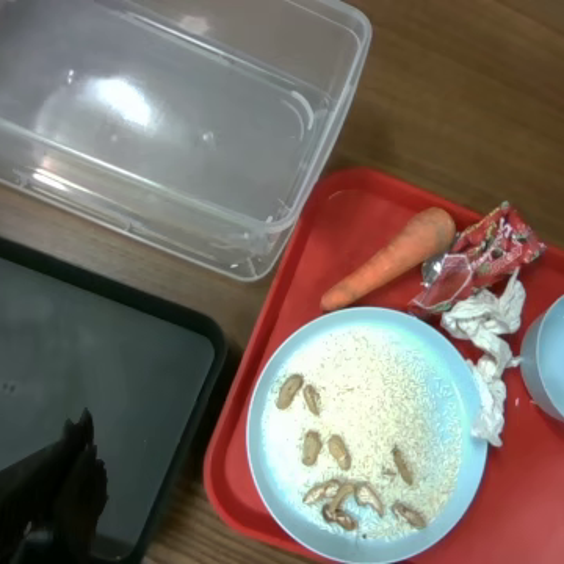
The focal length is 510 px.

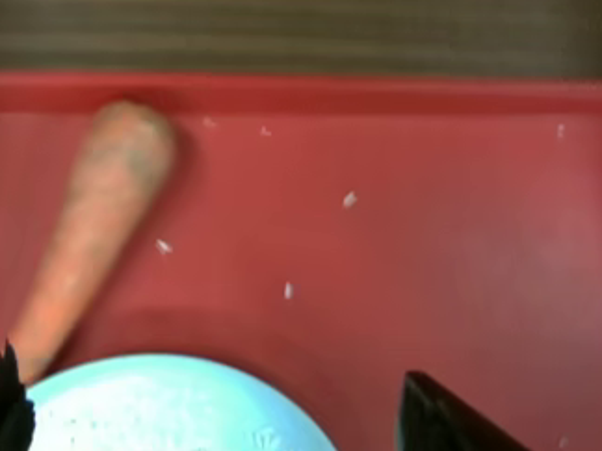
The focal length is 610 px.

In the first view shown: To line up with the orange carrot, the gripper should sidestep right.
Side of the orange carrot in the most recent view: left.
